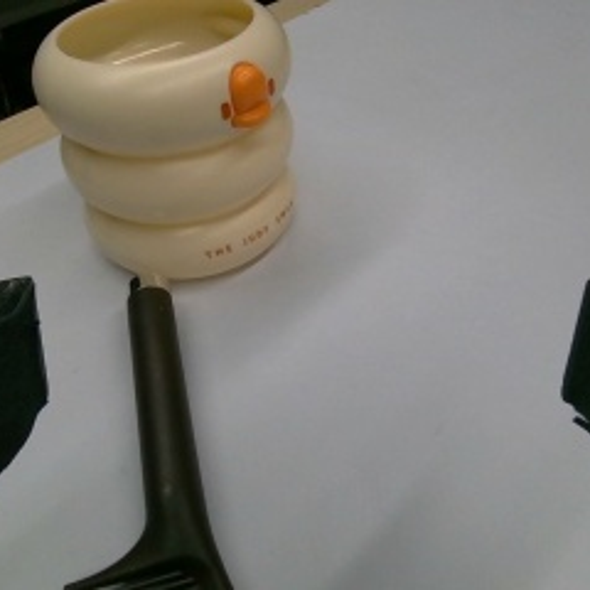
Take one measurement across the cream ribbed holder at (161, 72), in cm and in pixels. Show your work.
Actual size ≈ 9.3 cm
Edges: (62, 143), (290, 135)
Size in the image = √((290 - 62)² + (143 - 135)²) = 228 px
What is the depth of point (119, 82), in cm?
18.0
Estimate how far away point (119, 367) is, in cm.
21.5
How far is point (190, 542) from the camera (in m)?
0.155
